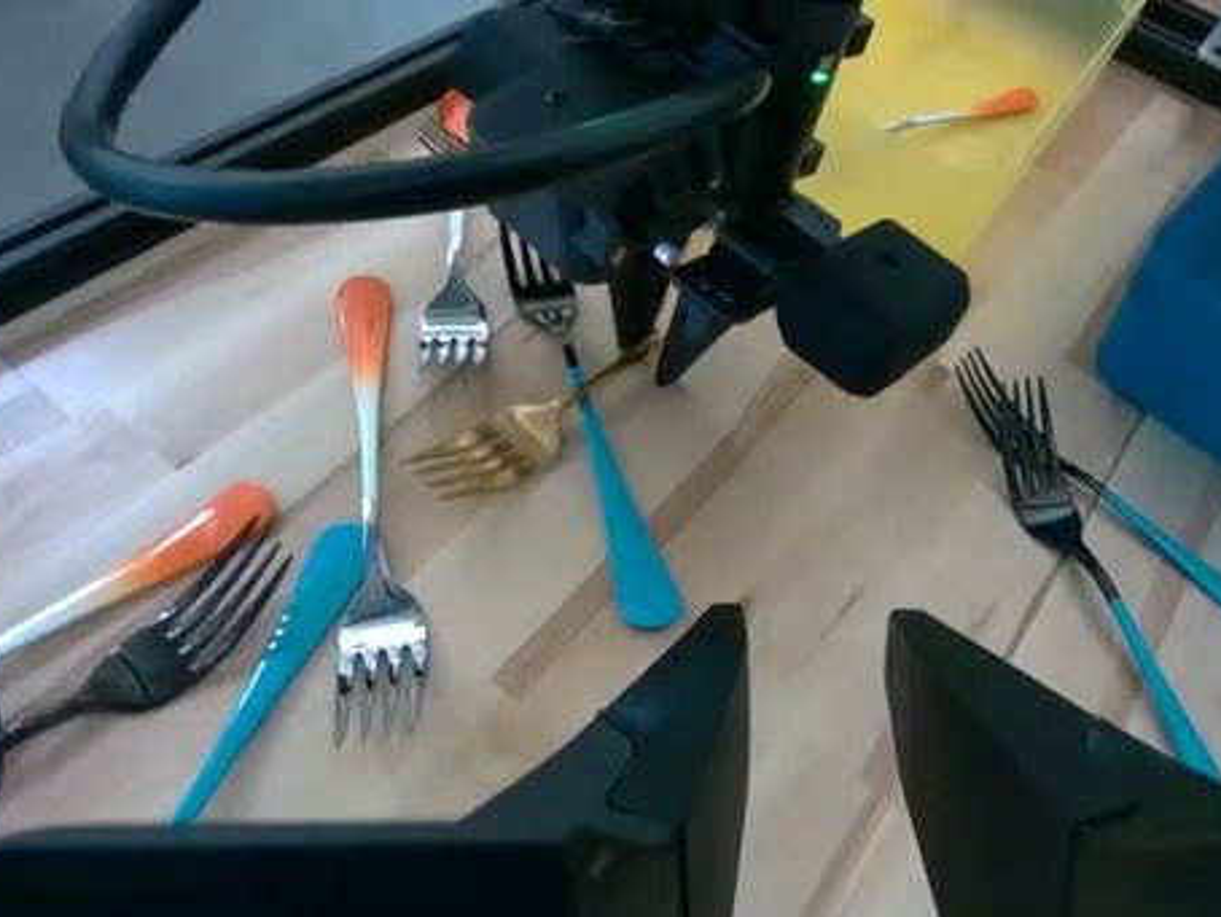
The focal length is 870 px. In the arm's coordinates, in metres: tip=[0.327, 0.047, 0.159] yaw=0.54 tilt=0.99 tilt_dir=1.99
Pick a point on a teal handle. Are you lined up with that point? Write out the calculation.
Teal handle: pixel (332, 576)
Where the gripper would land, going straight down: (672, 908)
Offset right in the image ≈ -0.114 m
Offset up in the image ≈ 0.093 m
Image right, in the arm's axes = (cos(yaw), sin(yaw)) = (cos(0.54), sin(0.54)) = (0.858, 0.514)
Image up, in the arm's axes = (-sin(yaw), cos(yaw)) = (-0.514, 0.858)
Move = offset right · image right + offset up · image up = -0.114 · (0.858, 0.514) + 0.093 · (-0.514, 0.858) = (-0.146, 0.021) m
Goal = tip + move = (0.327, 0.047) + (-0.146, 0.021) = (0.181, 0.068) m
Length of the move = √((-0.146)² + 0.021²) = 0.148 m
Lined up (within 0.02 m)? 0.148 ≥ 0.02, so no
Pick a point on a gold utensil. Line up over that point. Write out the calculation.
Gold utensil: pixel (474, 466)
Where the gripper would land, going straight down: (672, 908)
Offset right in the image ≈ -0.078 m
Offset up in the image ≈ 0.142 m
Image right, in the arm's axes = (cos(yaw), sin(yaw)) = (cos(0.54), sin(0.54)) = (0.858, 0.514)
Image up, in the arm's axes = (-sin(yaw), cos(yaw)) = (-0.514, 0.858)
Move = offset right · image right + offset up · image up = -0.078 · (0.858, 0.514) + 0.142 · (-0.514, 0.858) = (-0.140, 0.082) m
Goal = tip + move = (0.327, 0.047) + (-0.140, 0.082) = (0.187, 0.129) m
Length of the move = √((-0.140)² + 0.082²) = 0.162 m
Lined up to begin with (within 0.02 m)? 0.162 ≥ 0.02, so no
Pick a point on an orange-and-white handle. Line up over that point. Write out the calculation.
Orange-and-white handle: pixel (367, 297)
Where the gripper would land, going straight down: (672, 908)
Offset right in the image ≈ -0.133 m
Offset up in the image ≈ 0.216 m
Image right, in the arm's axes = (cos(yaw), sin(yaw)) = (cos(0.54), sin(0.54)) = (0.858, 0.514)
Image up, in the arm's axes = (-sin(yaw), cos(yaw)) = (-0.514, 0.858)
Move = offset right · image right + offset up · image up = -0.133 · (0.858, 0.514) + 0.216 · (-0.514, 0.858) = (-0.225, 0.117) m
Goal = tip + move = (0.327, 0.047) + (-0.225, 0.117) = (0.102, 0.164) m
Length of the move = √((-0.225)² + 0.117²) = 0.254 m
Lined up to begin with (within 0.02 m)? 0.254 ≥ 0.02, so no
